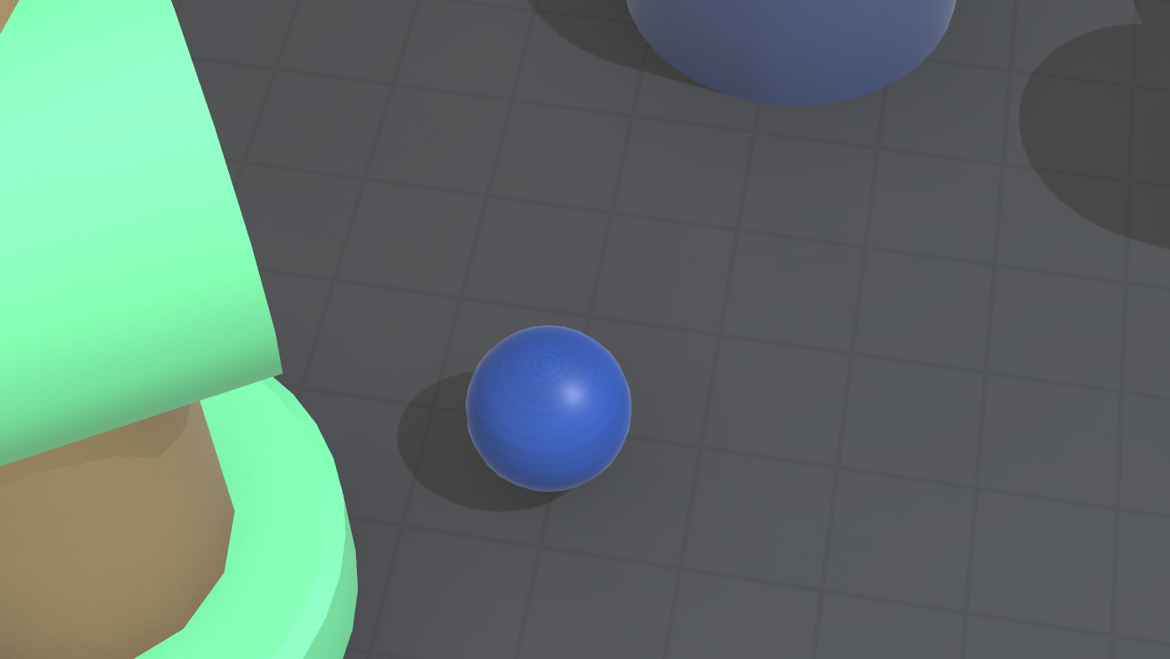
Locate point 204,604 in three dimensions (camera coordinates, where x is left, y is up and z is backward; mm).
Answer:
(83, -60, -444)

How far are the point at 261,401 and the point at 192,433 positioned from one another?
61mm

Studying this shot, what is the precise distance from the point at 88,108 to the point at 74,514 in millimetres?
97

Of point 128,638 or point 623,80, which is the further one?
point 623,80

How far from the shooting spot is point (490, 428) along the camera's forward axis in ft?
1.558

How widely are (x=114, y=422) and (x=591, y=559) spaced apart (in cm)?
16.4

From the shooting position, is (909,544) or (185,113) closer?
(185,113)

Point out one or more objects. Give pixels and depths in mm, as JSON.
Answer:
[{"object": "ball", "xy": [548, 408], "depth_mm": 469}]

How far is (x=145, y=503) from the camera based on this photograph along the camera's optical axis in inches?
15.73

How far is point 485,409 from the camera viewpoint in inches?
18.72

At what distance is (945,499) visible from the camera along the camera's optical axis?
49.7 centimetres

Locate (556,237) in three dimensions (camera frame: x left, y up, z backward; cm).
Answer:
(0.8, 2.5, -54.2)

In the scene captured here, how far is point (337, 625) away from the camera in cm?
45.9

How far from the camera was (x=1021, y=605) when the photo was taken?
48.1 cm

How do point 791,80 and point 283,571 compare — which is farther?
point 791,80

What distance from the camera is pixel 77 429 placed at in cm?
35.0

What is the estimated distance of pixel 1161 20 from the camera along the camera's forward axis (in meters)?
0.583

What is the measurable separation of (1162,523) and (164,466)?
9.52 inches
